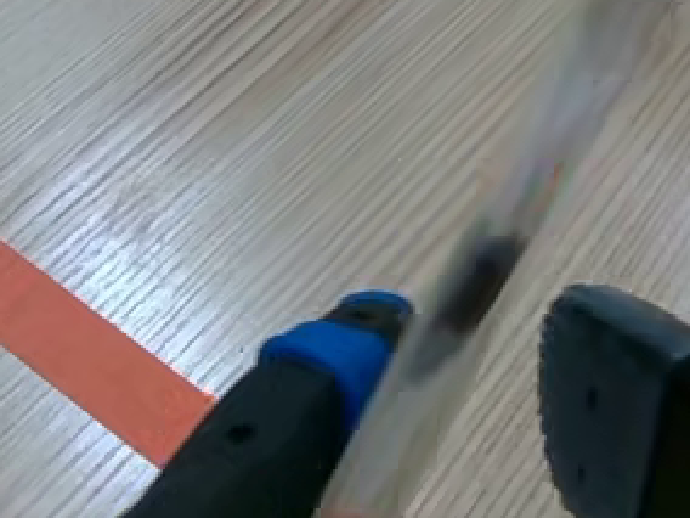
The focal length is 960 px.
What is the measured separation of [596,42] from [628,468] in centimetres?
19.7

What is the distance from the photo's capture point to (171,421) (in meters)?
0.223

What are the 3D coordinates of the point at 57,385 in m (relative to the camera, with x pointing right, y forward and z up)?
(-0.067, 0.228, -0.030)

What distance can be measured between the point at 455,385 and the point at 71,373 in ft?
0.300

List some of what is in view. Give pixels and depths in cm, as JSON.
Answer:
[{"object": "leaf card", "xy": [594, 57], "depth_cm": 28.9}]

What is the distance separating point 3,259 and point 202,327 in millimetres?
54

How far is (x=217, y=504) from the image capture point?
9.3cm

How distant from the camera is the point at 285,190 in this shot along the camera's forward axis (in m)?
0.259

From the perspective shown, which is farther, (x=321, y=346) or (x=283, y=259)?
(x=283, y=259)

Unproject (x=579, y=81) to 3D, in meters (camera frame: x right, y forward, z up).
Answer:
(0.070, 0.284, 0.053)

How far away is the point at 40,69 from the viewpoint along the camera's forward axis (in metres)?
0.279

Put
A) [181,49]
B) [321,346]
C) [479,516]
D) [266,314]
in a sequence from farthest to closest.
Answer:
[181,49] > [266,314] > [479,516] > [321,346]

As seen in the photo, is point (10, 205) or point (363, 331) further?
point (10, 205)

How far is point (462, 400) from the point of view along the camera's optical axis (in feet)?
0.748

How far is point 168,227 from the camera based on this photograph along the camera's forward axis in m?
0.252

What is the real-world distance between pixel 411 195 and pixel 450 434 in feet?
0.225

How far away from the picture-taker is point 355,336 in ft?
0.421

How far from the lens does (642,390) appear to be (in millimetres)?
117
